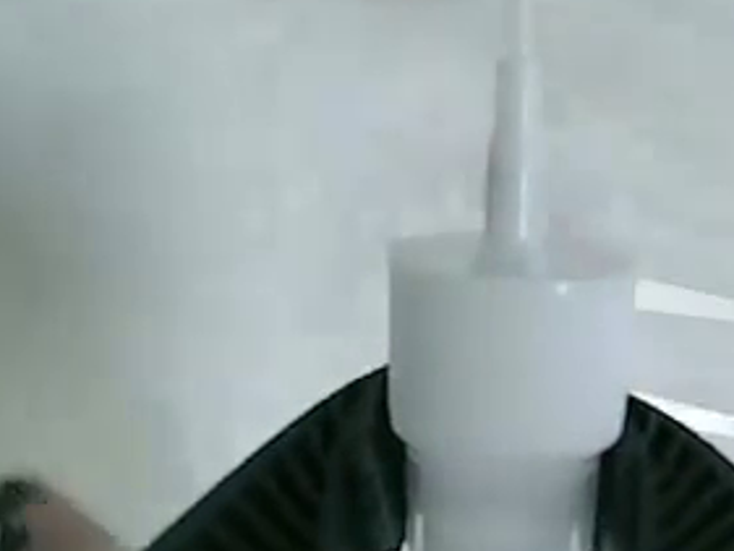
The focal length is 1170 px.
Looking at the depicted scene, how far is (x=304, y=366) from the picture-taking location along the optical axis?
0.209 metres

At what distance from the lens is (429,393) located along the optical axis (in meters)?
0.124

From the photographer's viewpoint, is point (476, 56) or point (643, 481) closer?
point (643, 481)

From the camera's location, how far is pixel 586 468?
0.413ft

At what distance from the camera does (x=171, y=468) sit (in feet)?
0.708

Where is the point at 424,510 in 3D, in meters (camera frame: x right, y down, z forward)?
(0.006, 0.026, 0.128)

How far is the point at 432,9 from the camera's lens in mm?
188

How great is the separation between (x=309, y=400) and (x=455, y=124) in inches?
2.19

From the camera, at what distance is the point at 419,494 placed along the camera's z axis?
128 mm

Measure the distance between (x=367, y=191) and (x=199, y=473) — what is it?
6.0cm

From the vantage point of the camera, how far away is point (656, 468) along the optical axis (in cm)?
11.9

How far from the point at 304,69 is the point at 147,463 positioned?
0.248ft

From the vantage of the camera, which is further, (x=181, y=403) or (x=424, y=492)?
(x=181, y=403)

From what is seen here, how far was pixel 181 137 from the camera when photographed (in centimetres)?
19.8

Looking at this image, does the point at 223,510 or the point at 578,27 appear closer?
the point at 223,510

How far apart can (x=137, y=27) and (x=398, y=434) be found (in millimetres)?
92

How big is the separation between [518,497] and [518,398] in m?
0.011

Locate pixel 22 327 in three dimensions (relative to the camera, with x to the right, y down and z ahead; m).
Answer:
(-0.057, 0.009, 0.211)

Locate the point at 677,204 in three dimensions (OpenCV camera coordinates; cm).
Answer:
(5.3, -1.2, 19.8)

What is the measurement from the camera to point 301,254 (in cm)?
20.3

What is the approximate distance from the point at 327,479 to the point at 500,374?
0.066ft
